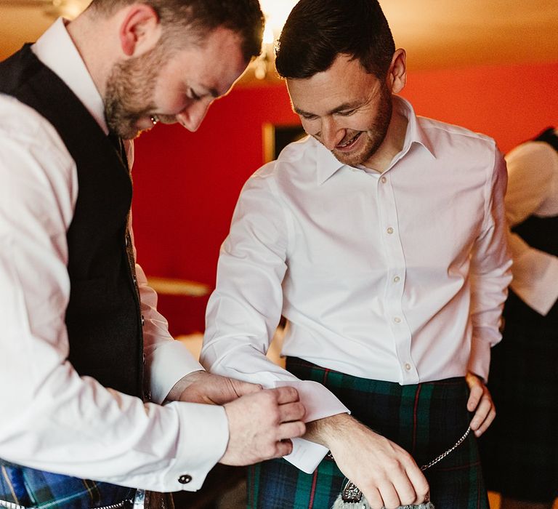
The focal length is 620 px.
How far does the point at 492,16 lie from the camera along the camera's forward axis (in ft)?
12.2

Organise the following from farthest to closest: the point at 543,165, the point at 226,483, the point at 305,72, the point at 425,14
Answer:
the point at 425,14 > the point at 226,483 > the point at 543,165 > the point at 305,72

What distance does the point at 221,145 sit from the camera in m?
6.61

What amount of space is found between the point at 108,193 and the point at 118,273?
5.2 inches

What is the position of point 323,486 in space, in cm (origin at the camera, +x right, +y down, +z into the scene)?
(10, 50, 133)

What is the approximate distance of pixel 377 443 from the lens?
43.2 inches

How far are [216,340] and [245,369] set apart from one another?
0.12m

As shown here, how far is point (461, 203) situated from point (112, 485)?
3.16 ft

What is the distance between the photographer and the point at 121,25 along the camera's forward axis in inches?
34.6

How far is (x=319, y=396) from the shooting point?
119cm

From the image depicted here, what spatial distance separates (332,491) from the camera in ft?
4.36

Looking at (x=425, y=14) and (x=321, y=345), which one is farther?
(x=425, y=14)

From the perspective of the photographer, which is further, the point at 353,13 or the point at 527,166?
the point at 527,166

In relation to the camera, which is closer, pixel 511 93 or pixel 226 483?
pixel 226 483

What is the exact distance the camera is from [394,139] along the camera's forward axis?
1.49 m

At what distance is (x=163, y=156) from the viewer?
6.88 metres

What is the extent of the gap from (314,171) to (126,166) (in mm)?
522

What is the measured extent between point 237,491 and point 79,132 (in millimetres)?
2358

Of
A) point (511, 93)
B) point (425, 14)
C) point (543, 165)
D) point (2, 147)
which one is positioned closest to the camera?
point (2, 147)

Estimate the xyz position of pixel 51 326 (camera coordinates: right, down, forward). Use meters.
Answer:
(-0.29, 0.09, 0.80)

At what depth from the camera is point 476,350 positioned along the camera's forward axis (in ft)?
5.43

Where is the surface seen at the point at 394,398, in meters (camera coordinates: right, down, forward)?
(0.25, 0.32, 1.36)

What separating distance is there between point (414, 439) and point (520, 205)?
3.47ft
